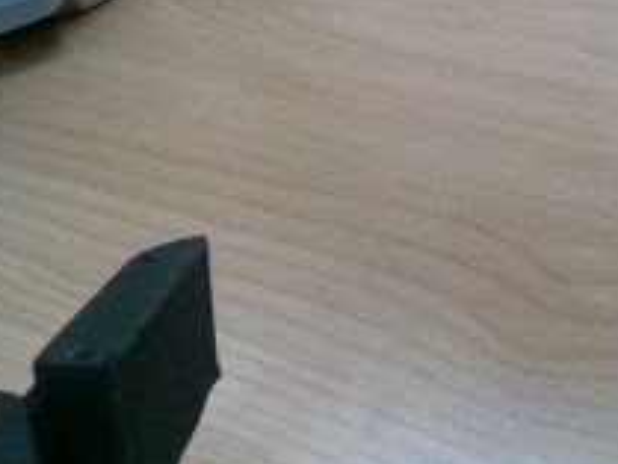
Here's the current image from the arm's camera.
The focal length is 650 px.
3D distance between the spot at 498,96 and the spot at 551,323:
0.097 m
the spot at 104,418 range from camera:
0.070 m
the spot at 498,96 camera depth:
0.228 m
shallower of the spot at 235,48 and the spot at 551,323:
the spot at 551,323
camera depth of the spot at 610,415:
0.147 m
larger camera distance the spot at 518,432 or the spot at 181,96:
the spot at 181,96
